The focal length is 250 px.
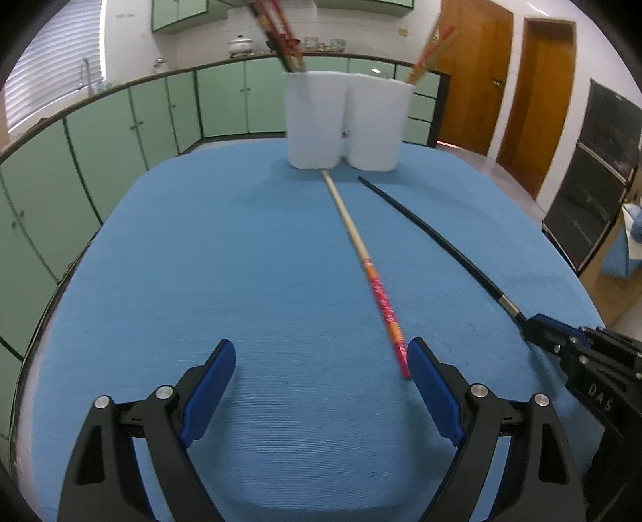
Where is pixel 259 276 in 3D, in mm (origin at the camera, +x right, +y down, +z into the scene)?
(-43, 2, 166)

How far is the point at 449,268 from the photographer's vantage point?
180 millimetres

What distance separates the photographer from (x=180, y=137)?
1513 mm

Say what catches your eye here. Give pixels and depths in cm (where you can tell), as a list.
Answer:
- dark oven (594, 192)
- white holder (345, 120): 24.6 cm
- blue table cloth (201, 261): 17.4 cm

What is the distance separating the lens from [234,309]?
0.484 ft

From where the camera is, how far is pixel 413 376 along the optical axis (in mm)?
104

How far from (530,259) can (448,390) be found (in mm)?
229

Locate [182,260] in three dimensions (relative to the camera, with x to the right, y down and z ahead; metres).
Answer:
(-0.110, -0.010, 0.174)

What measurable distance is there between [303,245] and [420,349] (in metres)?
0.120

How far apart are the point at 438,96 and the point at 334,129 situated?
1973mm

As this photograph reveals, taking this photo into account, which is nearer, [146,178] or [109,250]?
[109,250]

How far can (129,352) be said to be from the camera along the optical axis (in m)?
0.118

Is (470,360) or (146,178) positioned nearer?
(470,360)

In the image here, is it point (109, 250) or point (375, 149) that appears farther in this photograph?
point (375, 149)

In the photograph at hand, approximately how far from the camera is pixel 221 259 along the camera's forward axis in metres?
0.177

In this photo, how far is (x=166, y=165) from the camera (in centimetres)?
31.6

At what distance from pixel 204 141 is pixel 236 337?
238.9 cm

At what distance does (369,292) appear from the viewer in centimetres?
16.1
